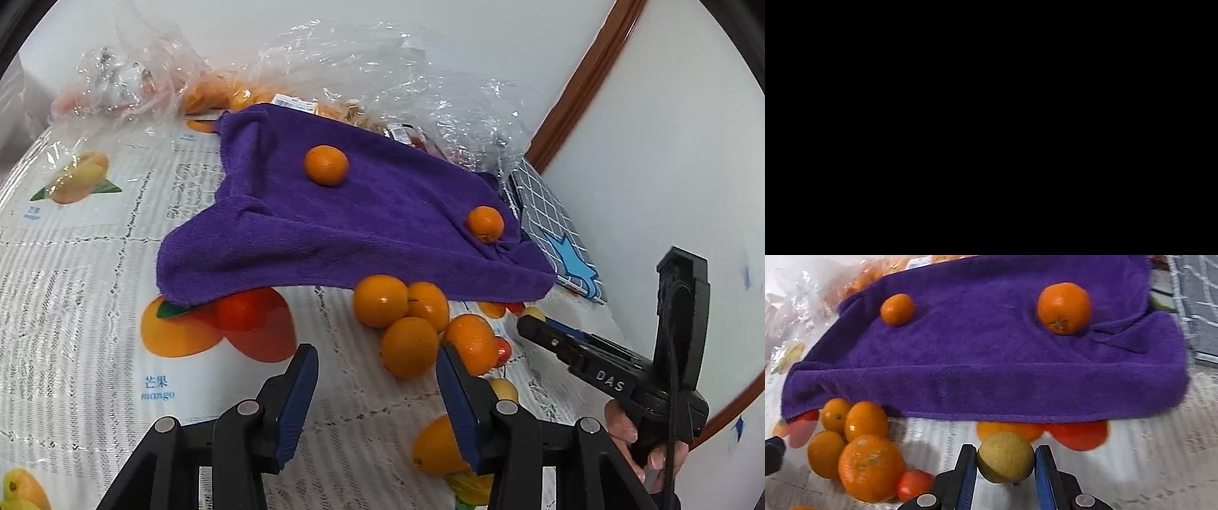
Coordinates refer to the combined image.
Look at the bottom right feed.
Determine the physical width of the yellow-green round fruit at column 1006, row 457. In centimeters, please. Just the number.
2.6
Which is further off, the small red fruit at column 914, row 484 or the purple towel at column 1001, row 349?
purple towel
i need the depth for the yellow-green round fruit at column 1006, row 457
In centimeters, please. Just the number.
11.0
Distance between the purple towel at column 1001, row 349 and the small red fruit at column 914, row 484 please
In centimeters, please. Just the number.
12.5
